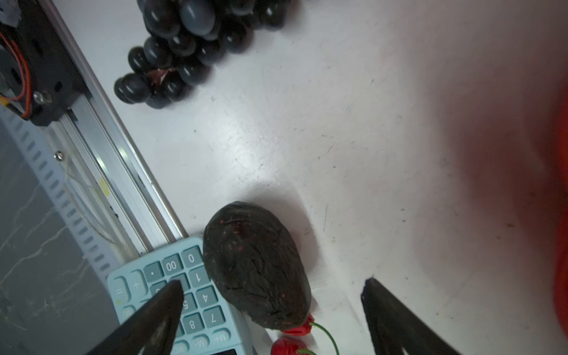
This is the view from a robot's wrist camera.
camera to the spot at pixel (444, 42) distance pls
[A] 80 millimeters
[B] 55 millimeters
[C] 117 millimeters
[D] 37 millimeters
C
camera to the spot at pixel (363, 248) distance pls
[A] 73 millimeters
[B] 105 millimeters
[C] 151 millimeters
C
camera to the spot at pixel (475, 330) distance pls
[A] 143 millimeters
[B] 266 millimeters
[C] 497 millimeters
A
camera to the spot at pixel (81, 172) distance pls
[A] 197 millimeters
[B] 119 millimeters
A
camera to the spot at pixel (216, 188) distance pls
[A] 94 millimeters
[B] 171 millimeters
B
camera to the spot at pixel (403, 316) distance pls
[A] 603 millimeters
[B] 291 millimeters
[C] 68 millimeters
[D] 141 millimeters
C
